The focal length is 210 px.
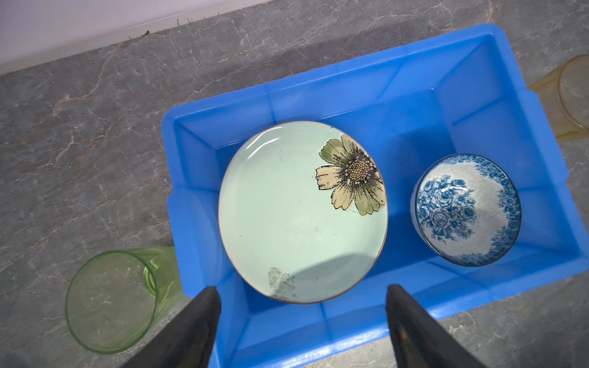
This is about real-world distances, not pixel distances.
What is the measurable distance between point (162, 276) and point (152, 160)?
0.554 ft

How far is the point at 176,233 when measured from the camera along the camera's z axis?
18.9 cm

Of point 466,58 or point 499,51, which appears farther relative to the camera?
point 466,58

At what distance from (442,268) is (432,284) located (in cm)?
4.0

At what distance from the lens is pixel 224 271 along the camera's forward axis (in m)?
0.229

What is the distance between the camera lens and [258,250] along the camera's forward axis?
0.242m

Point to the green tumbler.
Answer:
(108, 299)

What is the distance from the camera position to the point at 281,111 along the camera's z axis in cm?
24.6

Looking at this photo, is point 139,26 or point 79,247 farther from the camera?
point 139,26

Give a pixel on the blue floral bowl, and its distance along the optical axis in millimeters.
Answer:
(465,210), 269 millimeters

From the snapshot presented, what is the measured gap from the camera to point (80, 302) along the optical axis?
189 mm

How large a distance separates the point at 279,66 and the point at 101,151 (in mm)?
284

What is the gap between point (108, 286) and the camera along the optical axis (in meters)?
0.192

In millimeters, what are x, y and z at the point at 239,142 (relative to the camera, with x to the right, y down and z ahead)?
(-82, -51, 289)

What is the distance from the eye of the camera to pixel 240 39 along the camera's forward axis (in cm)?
32.1

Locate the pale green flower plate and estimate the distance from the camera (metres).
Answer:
(286, 216), 0.254 metres

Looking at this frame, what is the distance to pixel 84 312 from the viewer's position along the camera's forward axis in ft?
0.617

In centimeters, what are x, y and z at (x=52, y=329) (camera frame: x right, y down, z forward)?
(-32.1, 18.2, 27.1)

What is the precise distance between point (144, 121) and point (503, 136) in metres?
0.460

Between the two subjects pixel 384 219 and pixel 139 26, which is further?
pixel 139 26
